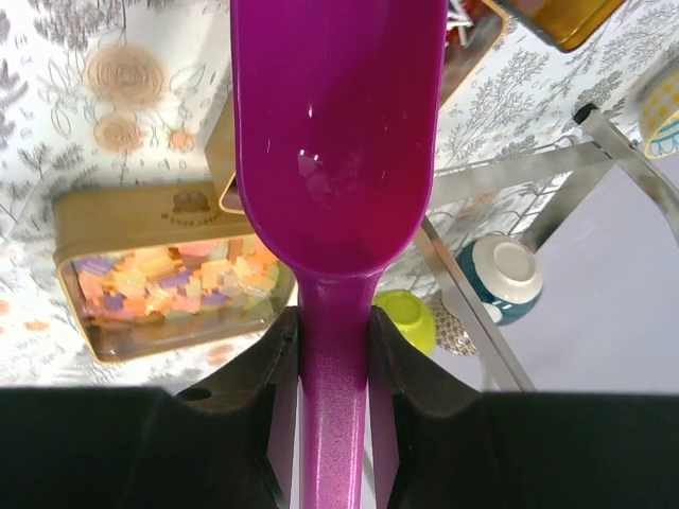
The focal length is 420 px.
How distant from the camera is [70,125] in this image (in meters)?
0.25

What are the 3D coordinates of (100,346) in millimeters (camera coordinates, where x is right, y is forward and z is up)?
(-222, 382, -80)

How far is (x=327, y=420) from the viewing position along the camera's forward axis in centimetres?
13.5

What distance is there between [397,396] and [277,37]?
0.09 m

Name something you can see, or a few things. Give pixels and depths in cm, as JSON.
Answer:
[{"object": "teal cup", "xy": [510, 270], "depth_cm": 47.8}, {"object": "magenta scoop", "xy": [337, 128], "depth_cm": 11.2}]

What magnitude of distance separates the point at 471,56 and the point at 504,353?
0.19 m

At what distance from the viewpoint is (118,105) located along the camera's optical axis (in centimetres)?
24.9

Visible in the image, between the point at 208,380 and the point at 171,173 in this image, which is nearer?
the point at 208,380

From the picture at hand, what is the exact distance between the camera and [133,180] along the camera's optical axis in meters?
0.30

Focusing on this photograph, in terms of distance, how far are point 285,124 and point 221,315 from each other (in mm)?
359

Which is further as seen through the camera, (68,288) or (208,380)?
(68,288)

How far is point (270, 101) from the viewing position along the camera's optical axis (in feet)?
0.35

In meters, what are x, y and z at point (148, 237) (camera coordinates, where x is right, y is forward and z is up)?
(-0.130, 0.280, 0.015)

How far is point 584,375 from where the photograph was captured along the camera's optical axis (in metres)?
0.60

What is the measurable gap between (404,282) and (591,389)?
12.54 inches

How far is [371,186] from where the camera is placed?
11.7cm

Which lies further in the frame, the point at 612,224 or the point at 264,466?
the point at 612,224

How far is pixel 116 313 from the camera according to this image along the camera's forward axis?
0.39 m
